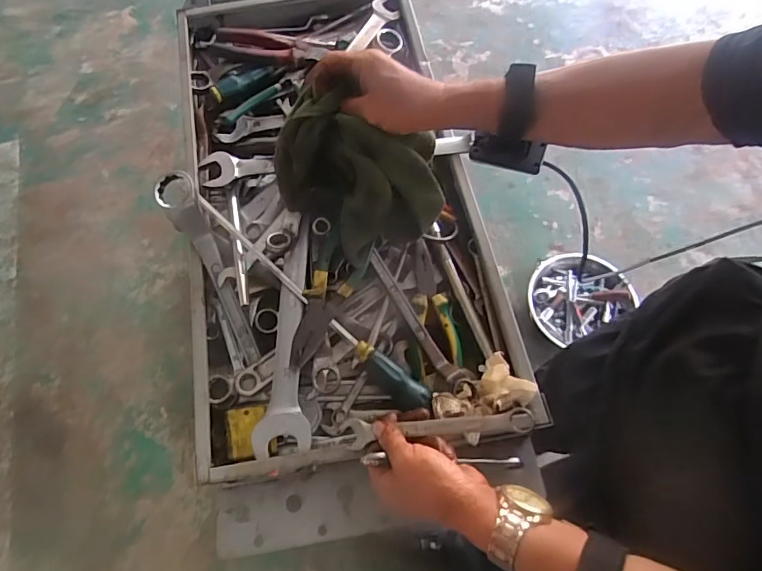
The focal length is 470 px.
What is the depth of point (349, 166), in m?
0.430
